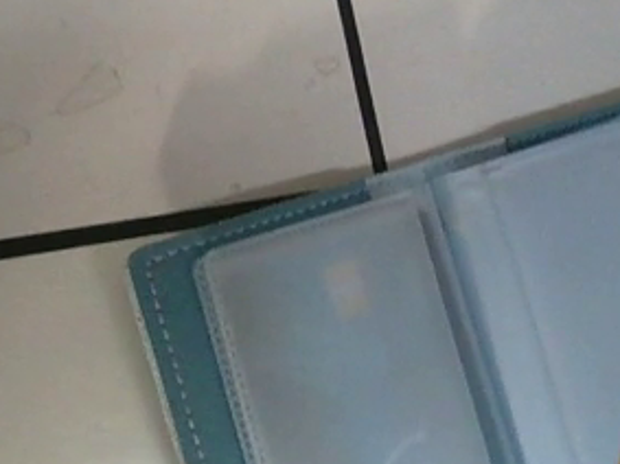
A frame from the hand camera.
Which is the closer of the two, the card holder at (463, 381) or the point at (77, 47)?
The point at (77, 47)
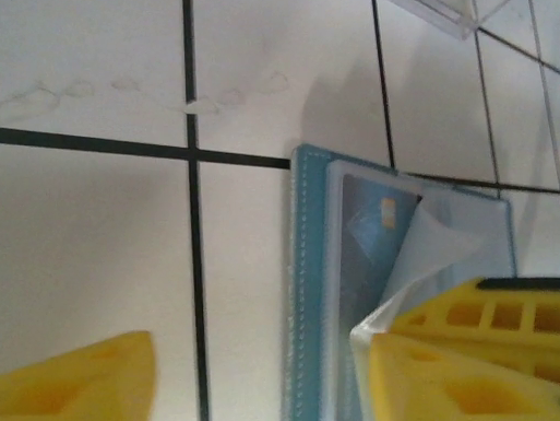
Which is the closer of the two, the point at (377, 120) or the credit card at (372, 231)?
The credit card at (372, 231)
